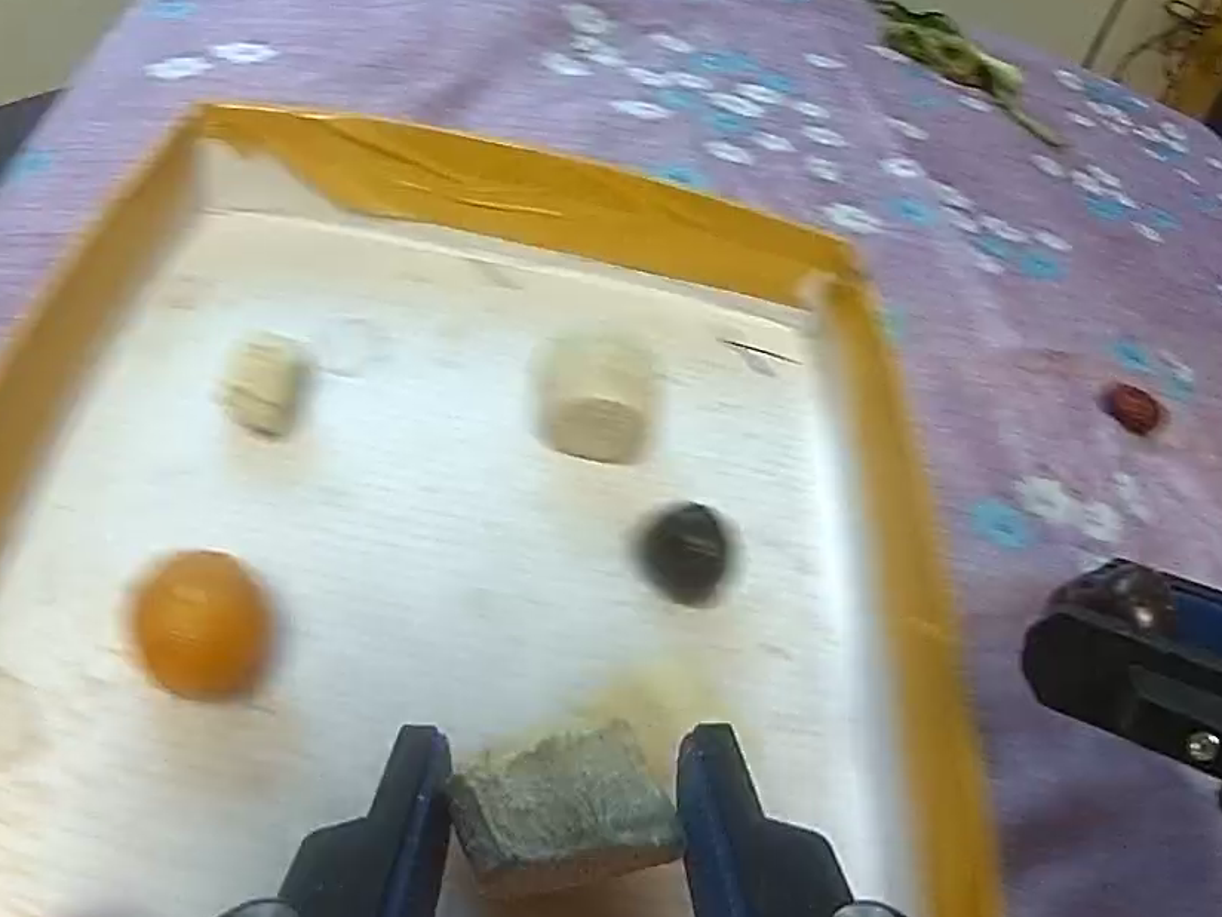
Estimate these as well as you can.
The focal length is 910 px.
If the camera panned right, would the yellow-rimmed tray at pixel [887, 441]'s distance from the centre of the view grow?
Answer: No
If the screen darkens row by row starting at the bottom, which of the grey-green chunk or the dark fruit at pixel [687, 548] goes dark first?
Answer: The grey-green chunk
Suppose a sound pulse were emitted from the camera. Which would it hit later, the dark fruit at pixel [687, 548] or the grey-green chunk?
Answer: The dark fruit
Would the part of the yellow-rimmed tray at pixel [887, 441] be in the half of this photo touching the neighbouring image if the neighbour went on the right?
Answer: Yes
